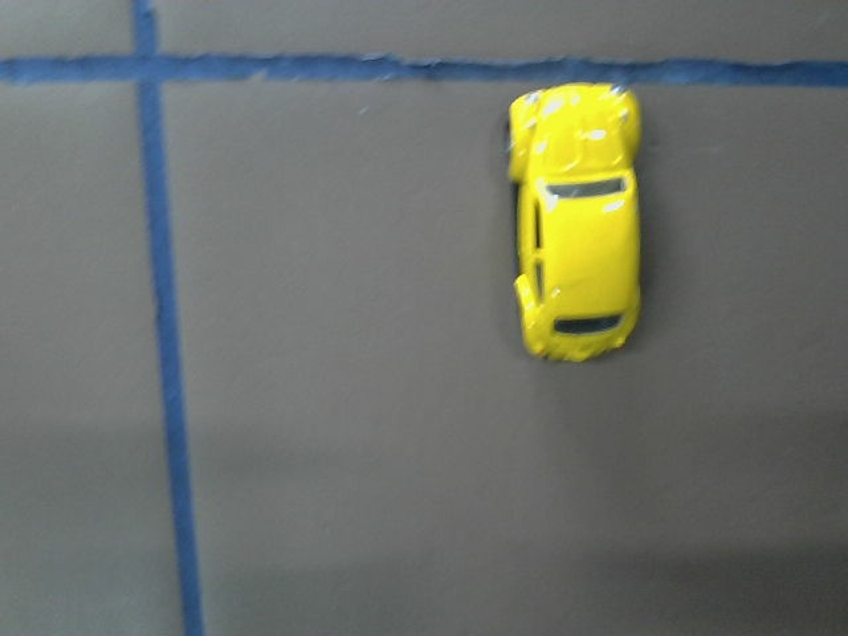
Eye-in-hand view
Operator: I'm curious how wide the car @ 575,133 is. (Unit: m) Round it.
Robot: For the car @ 575,133, the width is 0.05m.
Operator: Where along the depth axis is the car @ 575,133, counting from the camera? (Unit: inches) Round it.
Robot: The z-distance from the camera to the car @ 575,133 is 9in.
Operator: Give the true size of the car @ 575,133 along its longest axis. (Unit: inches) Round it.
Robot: From one end to the other, the car @ 575,133 is roughly 4in.
